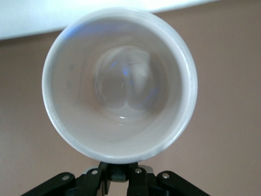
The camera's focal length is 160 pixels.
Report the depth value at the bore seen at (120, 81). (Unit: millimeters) 176 mm
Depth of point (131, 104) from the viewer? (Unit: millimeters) 179 mm
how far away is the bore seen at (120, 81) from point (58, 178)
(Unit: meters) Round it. 0.11 m
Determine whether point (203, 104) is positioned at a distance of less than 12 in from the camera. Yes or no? yes
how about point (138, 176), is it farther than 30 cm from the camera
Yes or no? no
